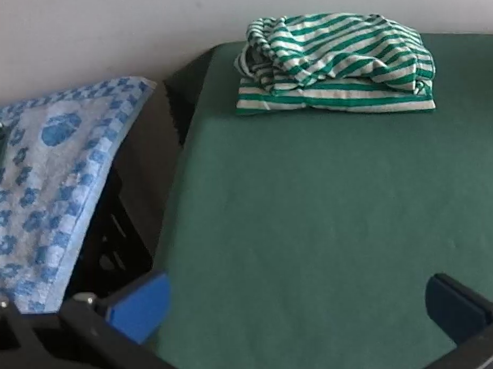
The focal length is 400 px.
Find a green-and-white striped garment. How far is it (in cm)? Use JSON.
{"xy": [352, 62], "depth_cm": 43.3}
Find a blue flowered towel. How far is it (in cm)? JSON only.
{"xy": [19, 239], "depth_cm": 33.9}
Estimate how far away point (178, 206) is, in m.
0.359
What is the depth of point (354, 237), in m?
0.321
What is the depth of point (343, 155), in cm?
39.3
